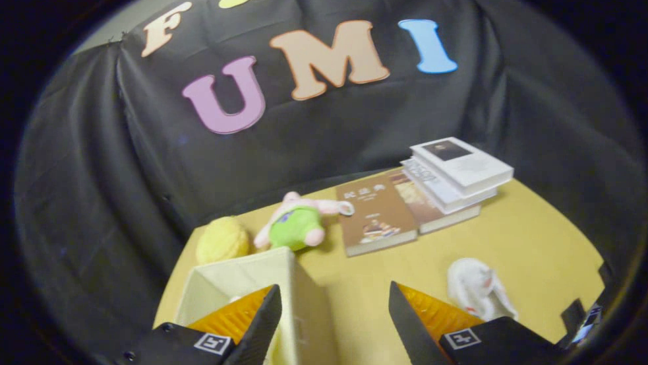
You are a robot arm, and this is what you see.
How far away does the brown book seen at (376, 220) sit from the point where this was shot? Use centimetres. Leave out the unit.
49.3
Measured from the camera, is the storage box seen at (304, 329) farther than the pink plush toy seen at (298, 224)? True or false?
false
Using depth, how far is the point at (459, 296) from the storage box seen at (304, 329)? Use centimetres. Leave out the unit.
25.0
Is the camera more than 29 cm away from the yellow fuzzy ball seen at (222, 240)? True or false?
true
Depth estimate for the point at (379, 125), please. Use centimetres. Leave out the unit.
80.4
How far away does the point at (463, 109) sit from the point where this was shot? Use centimetres. Leave out the unit.
74.9
Distance between the pink plush toy seen at (298, 224) and the brown book seen at (376, 220) please
Use centimetres. Leave out the unit.
18.3
how far is it the point at (360, 347) to the point at (399, 61)
Use centimetres. Leave out the unit.
97.6
